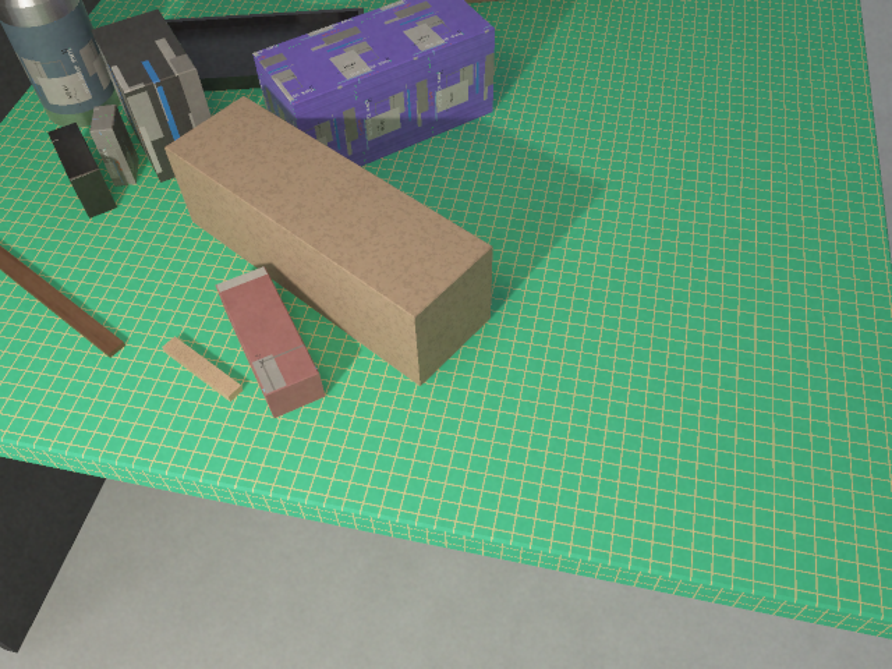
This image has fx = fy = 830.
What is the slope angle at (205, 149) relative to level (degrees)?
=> ~0°
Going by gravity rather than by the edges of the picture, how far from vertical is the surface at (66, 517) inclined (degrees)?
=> ~0°
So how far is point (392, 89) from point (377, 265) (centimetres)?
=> ~20.1 centimeters
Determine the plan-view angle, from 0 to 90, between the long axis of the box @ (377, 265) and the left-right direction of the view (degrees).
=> ~41°
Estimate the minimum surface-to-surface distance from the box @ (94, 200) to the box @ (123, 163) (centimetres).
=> ~0.6 centimeters
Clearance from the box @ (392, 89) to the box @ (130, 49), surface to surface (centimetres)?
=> ~4.8 centimeters
